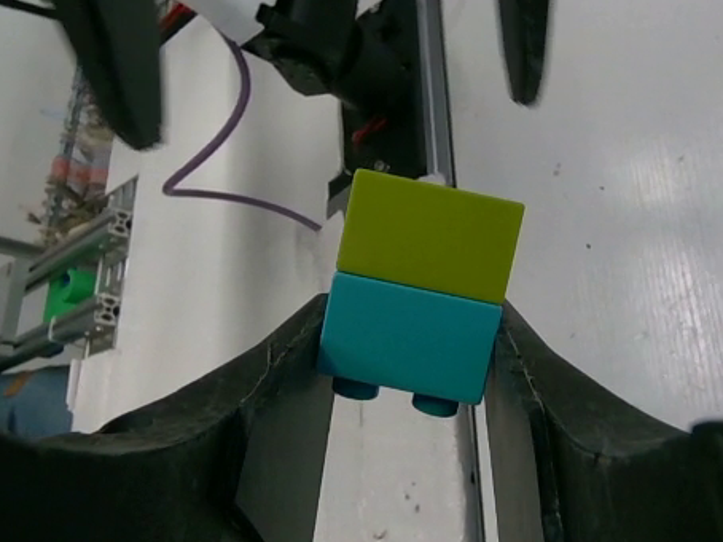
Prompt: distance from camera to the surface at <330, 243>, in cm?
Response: 56.4 cm

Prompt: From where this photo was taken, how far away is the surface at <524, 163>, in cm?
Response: 43.2 cm

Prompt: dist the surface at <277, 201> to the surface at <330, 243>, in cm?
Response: 11.2 cm

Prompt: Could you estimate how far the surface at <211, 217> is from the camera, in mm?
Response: 733 mm

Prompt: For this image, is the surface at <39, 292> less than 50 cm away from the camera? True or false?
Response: False

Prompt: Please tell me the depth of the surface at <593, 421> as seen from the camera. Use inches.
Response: 2.9 in

